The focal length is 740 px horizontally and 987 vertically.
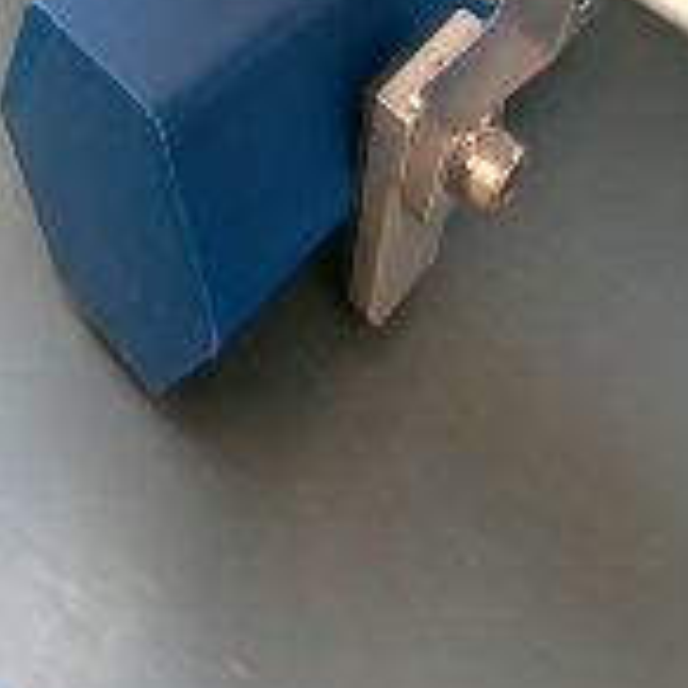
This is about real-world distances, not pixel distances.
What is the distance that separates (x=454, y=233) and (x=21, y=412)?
0.298ft

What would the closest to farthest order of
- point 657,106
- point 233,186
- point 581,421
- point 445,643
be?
point 233,186
point 445,643
point 581,421
point 657,106

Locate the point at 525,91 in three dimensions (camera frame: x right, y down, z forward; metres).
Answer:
(0.043, -0.046, 0.184)

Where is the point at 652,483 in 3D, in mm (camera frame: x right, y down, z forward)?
(54, 18, 139)

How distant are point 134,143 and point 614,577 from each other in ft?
0.308

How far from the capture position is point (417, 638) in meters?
0.118

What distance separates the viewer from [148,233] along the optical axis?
0.321 feet

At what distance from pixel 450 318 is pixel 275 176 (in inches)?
2.19

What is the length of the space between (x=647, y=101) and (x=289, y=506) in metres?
0.124

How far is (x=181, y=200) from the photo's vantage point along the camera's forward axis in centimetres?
9.1

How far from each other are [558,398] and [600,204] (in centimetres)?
4.3

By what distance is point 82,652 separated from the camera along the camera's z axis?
10.7 centimetres

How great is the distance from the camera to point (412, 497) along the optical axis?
0.129m

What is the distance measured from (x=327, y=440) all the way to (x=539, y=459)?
3.8 cm

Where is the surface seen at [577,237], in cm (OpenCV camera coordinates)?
(4.9, -1.7, 16.4)

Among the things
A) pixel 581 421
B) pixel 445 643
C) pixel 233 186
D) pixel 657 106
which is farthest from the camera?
pixel 657 106

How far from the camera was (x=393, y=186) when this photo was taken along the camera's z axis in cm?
10.8

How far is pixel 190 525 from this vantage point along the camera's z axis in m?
0.119

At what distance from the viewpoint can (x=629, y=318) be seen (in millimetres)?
156

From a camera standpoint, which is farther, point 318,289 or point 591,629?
point 318,289

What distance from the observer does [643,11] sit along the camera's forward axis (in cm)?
20.6

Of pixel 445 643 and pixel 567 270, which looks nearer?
pixel 445 643

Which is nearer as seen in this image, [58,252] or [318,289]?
[58,252]
